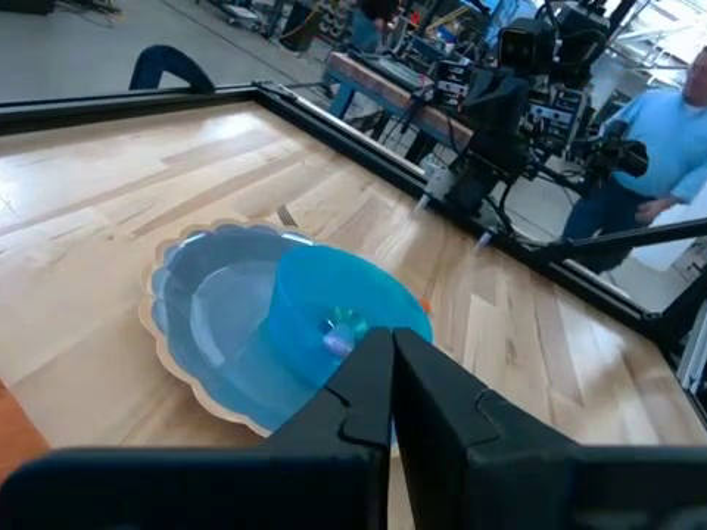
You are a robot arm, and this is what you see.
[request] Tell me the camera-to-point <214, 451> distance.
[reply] Approximately 3.5 cm.
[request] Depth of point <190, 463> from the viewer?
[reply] Approximately 3.4 cm.
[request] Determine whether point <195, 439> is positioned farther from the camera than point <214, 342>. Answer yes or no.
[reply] No.
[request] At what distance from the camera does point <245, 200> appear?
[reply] Approximately 47.3 cm.
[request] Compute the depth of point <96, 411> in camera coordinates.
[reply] Approximately 22.9 cm.
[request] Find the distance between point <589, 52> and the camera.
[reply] Approximately 55.1 cm.
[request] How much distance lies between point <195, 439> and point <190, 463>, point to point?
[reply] Approximately 23.1 cm.
